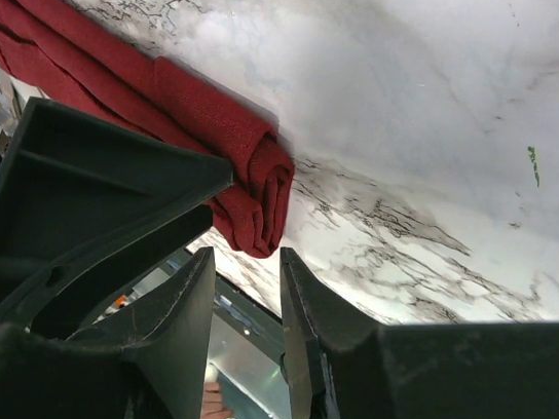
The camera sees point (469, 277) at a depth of 162 millimeters.
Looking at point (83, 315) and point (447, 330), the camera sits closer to point (447, 330).
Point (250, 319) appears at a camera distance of 439 millimeters.
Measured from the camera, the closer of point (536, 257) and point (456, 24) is point (456, 24).
